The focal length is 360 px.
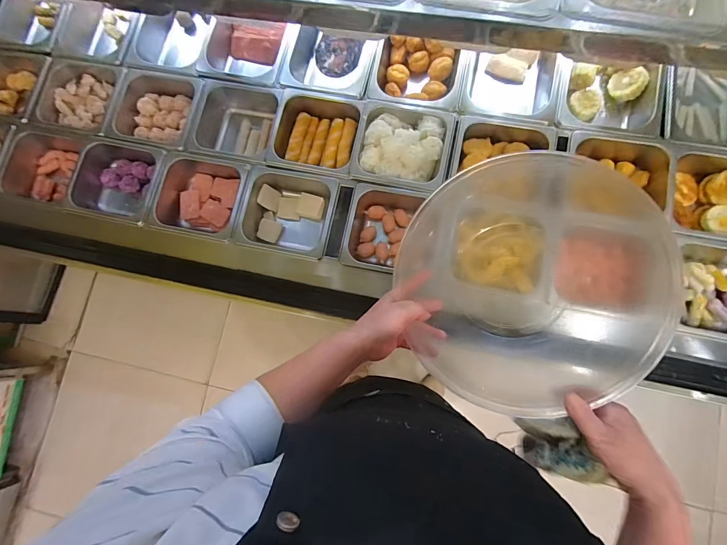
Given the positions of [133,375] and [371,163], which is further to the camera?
[133,375]

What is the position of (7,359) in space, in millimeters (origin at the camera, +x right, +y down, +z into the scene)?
(-1436, 353, 1450)

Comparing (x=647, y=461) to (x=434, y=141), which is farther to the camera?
(x=434, y=141)

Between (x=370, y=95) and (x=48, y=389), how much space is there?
1.674 metres

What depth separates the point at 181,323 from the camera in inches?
66.36

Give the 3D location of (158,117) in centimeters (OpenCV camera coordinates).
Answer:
(-43.4, -32.8, 76.1)

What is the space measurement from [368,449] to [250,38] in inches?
33.01

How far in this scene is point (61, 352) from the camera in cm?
145.7

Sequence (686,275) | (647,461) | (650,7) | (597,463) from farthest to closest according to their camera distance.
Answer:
1. (686,275)
2. (650,7)
3. (597,463)
4. (647,461)

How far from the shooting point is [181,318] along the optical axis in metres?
1.688

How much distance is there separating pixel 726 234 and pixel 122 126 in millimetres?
1159

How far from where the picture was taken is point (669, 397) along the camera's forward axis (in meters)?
1.238

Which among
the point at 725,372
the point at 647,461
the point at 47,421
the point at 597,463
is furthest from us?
the point at 47,421

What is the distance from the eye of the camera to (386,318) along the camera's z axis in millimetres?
419

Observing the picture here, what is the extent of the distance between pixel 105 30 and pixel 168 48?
16.8 cm

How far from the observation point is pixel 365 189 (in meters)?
0.653

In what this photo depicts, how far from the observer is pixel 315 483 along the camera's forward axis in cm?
22.5

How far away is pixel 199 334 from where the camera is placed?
170.8 cm

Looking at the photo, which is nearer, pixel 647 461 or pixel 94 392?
pixel 647 461

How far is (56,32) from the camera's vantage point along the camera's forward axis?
802 mm

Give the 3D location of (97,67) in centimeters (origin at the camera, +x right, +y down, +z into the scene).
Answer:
(-58.7, -45.3, 79.2)

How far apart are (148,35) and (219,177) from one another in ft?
1.244

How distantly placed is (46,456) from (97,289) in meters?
0.687
